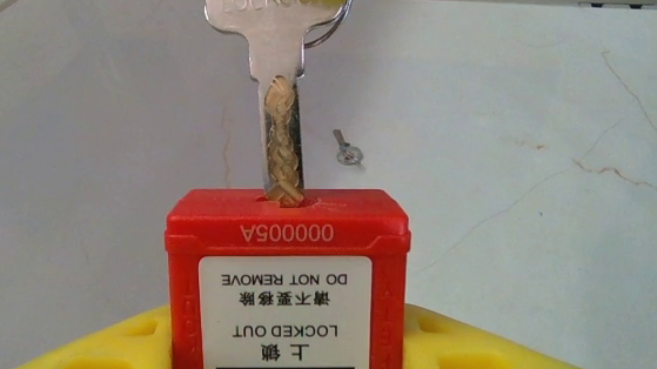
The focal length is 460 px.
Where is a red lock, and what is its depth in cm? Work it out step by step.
Position in the image: (287, 295)
Opposite edges: (172, 316), (402, 316)
Size in pixels = 402 - 172 = 230 px
Physical size: about 3.6 cm
Distance = focal length * physical size / size in pixels = 460 * 3.6 / 230 = 7.2 cm
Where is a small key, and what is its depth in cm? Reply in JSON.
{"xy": [274, 13], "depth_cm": 7.9}
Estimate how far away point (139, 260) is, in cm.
27.0
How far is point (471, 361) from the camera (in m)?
0.071
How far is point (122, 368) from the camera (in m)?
0.071
